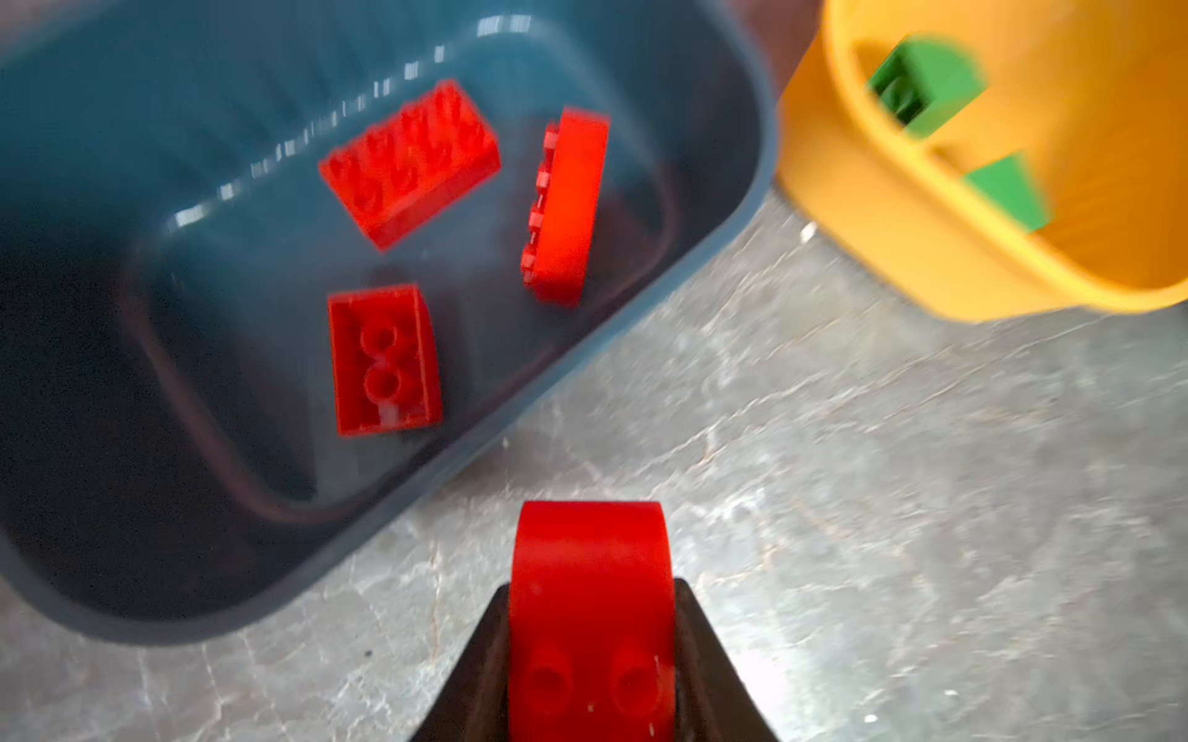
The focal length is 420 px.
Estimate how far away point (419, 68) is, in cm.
18.8
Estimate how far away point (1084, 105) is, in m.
0.222
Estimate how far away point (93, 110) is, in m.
0.133
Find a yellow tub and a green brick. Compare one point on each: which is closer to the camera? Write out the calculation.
Yellow tub: at (1083, 101), depth ≈ 22.3 cm
Green brick: at (925, 83), depth ≈ 17.8 cm
Compare the depths: 17.8 < 22.3
Closer: green brick
